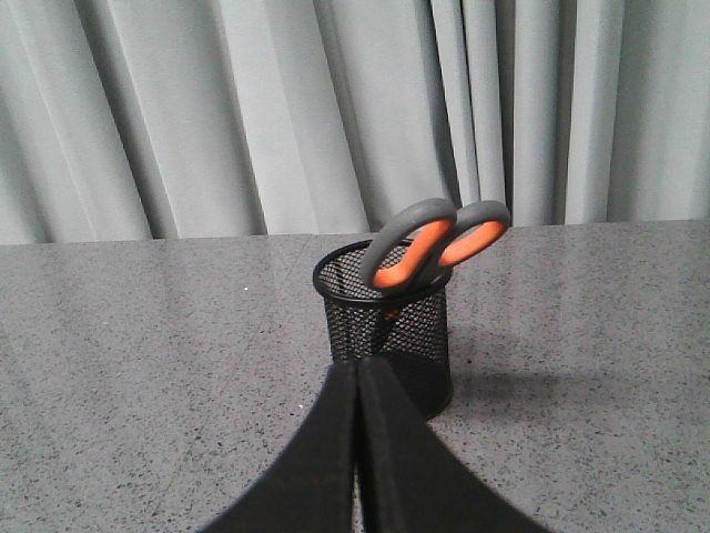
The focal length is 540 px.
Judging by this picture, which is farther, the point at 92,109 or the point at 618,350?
the point at 92,109

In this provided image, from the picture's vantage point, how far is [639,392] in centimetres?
35.2

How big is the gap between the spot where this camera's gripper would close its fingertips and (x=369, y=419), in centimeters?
3.0

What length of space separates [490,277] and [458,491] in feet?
1.508

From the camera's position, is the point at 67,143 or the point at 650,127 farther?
the point at 67,143

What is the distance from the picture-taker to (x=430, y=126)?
24.82 inches

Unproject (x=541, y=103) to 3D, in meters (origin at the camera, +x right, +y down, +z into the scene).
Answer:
(0.191, -0.158, 0.570)

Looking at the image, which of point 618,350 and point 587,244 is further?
point 587,244

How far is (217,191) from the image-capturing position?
2.240 ft

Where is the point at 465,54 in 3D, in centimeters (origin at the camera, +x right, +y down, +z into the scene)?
(10.9, -20.6, 56.2)

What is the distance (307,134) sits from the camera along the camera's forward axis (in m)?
0.622

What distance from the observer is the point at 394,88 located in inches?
24.47

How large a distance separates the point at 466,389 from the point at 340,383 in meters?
0.291

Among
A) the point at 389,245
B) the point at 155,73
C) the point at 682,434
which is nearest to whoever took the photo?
the point at 389,245

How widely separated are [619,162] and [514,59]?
0.168 metres

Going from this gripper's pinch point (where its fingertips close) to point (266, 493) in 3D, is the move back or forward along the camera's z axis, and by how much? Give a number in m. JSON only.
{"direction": "back", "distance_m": 0.049}

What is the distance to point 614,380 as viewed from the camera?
0.366 m

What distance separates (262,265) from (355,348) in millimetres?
285

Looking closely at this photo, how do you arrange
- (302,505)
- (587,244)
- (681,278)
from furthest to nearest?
(587,244) → (681,278) → (302,505)

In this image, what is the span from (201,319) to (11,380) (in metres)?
0.153

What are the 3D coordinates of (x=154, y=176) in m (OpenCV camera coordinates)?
(-0.263, -0.101, 0.701)

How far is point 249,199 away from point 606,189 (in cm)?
42.6

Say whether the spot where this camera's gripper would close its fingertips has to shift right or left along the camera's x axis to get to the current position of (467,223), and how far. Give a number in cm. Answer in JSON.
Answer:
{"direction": "right", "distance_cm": 5.2}

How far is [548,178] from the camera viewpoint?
1.996ft

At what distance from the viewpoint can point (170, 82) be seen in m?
0.624

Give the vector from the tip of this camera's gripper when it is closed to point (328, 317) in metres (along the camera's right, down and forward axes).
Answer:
(-0.019, 0.006, 0.217)

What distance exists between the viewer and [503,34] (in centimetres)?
56.2
